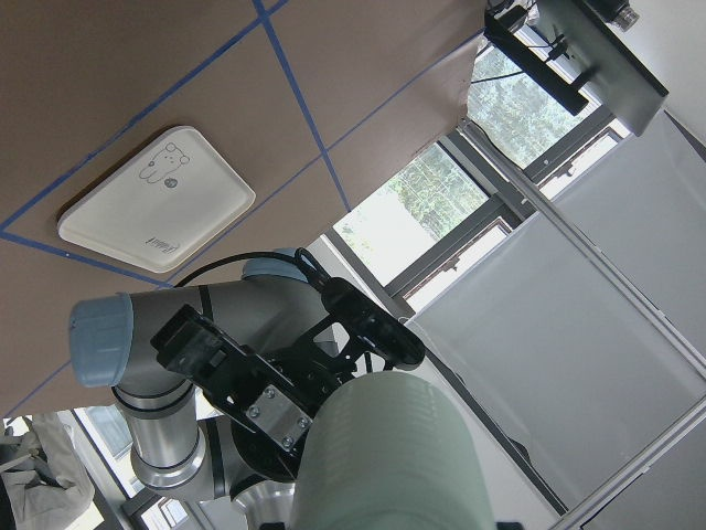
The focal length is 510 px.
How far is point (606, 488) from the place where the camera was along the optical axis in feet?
3.762

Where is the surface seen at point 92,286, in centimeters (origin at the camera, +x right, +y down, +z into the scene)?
(-41.3, 3.1, 81.1)

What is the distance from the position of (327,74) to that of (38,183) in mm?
421

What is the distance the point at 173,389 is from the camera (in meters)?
0.473

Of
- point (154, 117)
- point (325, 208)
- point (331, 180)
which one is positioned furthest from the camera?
point (325, 208)

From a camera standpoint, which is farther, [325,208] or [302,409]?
[325,208]

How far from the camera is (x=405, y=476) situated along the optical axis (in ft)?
0.420

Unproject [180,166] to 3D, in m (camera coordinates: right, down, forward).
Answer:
(-0.240, -0.140, 0.712)

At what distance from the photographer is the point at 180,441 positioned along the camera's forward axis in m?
0.543

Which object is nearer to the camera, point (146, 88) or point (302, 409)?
point (302, 409)

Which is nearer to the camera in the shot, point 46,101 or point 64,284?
point 46,101

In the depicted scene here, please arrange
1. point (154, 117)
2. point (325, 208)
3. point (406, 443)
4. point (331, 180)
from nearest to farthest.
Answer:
point (406, 443)
point (154, 117)
point (331, 180)
point (325, 208)

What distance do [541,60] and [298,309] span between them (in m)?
0.905

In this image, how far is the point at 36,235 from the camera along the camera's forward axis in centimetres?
63.7

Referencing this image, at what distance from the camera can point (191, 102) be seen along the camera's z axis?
62.8 cm

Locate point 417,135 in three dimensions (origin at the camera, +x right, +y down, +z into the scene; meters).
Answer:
(0.155, -0.316, 1.229)

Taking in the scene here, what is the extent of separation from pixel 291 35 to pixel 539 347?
2048 millimetres

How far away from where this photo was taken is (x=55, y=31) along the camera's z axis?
444 mm

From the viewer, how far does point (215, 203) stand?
0.855 m

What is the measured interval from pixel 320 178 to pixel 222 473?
597mm

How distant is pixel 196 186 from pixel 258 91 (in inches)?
7.00

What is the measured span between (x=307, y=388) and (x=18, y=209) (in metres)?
0.455

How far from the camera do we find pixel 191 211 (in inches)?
32.45
